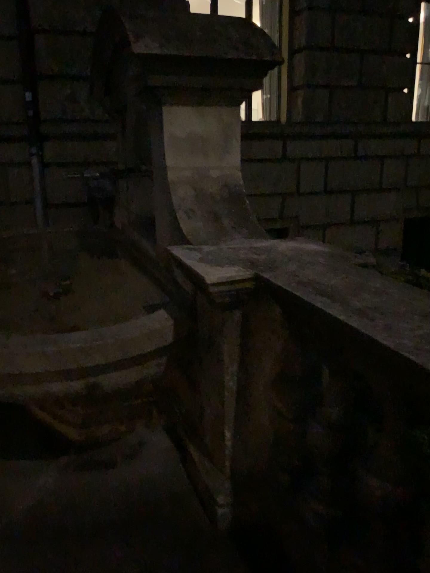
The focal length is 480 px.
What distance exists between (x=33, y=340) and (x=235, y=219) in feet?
3.56

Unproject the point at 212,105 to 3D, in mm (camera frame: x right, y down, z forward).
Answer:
(-6, -864, 2361)

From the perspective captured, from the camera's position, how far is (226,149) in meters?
2.43

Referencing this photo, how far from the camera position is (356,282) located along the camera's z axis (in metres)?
1.41

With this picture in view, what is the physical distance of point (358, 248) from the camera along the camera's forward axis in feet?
6.24

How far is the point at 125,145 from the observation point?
11.5 ft

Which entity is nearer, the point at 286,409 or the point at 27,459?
the point at 286,409

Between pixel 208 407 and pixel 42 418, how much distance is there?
1.14 meters

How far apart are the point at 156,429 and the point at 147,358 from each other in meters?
0.83

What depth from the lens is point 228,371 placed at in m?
1.78

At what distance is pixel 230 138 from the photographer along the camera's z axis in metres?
2.43

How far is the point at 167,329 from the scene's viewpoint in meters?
1.88

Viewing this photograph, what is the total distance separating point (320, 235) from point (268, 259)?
53 cm

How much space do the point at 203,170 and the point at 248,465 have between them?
1.40 m

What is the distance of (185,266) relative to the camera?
70.4 inches

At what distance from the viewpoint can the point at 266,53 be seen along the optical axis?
2324 millimetres

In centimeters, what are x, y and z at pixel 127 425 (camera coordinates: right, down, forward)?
(-46, 77, 255)

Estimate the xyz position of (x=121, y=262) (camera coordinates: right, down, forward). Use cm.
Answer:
(-78, -15, 402)

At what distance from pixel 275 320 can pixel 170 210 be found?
100 cm
